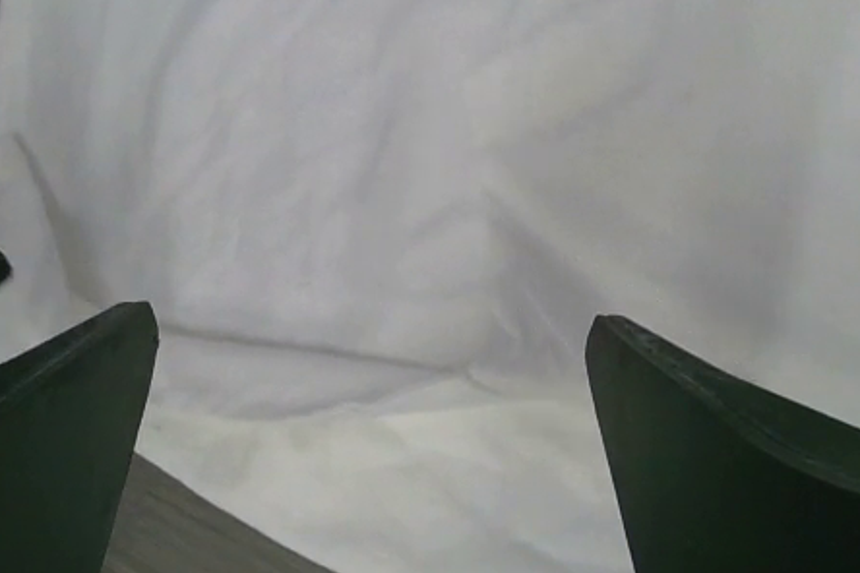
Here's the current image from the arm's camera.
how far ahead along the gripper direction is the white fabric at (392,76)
15.7 cm forward.

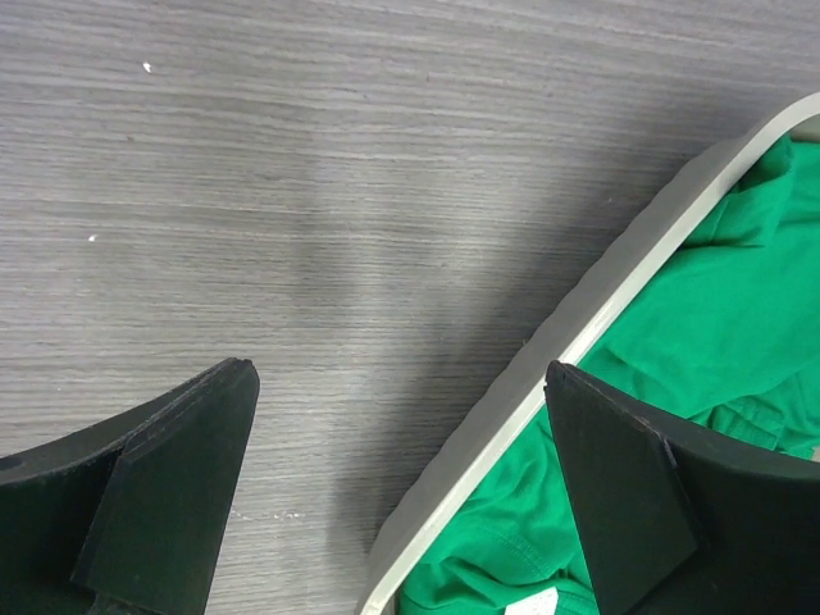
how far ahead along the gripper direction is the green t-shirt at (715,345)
6.3 cm forward.

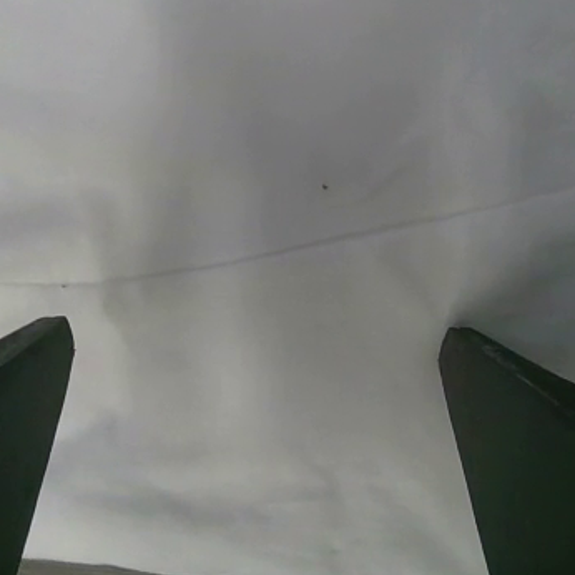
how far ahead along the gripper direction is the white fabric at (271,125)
3.8 cm forward.

